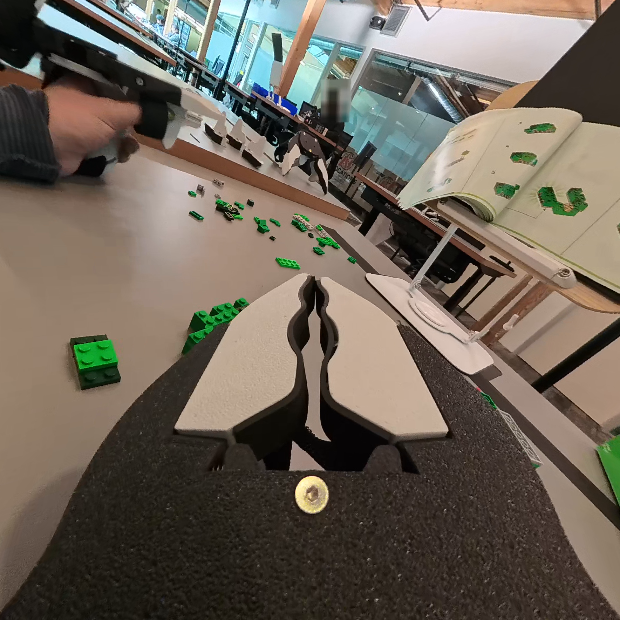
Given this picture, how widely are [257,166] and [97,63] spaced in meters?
0.398

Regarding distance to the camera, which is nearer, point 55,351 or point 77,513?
point 77,513

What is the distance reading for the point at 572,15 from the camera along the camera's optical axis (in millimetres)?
2797

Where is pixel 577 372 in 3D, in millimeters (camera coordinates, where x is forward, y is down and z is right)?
(2867, 632, 2731)

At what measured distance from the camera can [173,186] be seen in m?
0.381

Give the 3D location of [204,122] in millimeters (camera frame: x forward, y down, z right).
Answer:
(733, -500, -278)

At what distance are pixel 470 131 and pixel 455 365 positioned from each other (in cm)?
37.0

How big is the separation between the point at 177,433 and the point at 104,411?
0.337 feet

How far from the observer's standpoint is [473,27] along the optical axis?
3.551m

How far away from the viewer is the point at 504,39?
3.292 meters

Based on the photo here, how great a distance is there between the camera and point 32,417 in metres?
0.124

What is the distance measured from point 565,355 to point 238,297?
3872 mm

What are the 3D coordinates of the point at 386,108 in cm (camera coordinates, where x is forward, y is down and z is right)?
(465.2, -344.8, 130.5)

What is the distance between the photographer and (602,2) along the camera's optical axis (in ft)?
8.583

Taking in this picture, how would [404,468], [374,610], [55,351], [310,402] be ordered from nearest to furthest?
[374,610] < [404,468] < [55,351] < [310,402]

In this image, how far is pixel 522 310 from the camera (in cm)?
207.9

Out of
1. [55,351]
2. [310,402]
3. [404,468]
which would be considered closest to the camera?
[404,468]

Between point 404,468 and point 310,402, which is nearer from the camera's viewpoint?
point 404,468

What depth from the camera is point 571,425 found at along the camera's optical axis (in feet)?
1.418

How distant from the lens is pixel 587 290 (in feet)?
1.076

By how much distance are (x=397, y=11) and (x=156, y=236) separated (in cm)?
648.7

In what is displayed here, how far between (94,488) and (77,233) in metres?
0.235

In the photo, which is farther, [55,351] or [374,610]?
[55,351]
